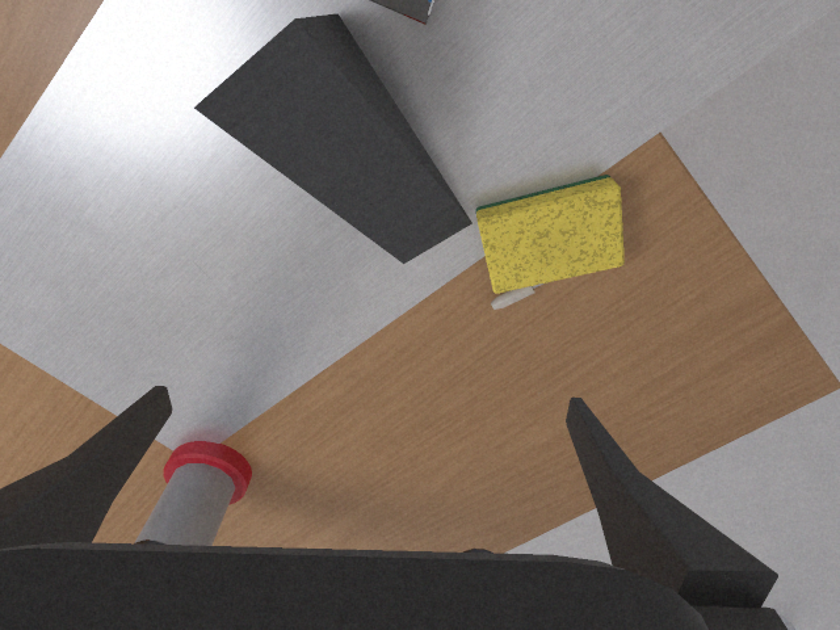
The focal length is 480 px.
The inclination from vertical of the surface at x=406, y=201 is 57°.
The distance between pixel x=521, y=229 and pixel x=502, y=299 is 7 cm.
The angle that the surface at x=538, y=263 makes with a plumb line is 90°.
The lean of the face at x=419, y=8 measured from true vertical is 90°.
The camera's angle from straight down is 33°.
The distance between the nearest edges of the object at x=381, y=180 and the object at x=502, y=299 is 7 cm.
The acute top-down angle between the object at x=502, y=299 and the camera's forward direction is 55°.
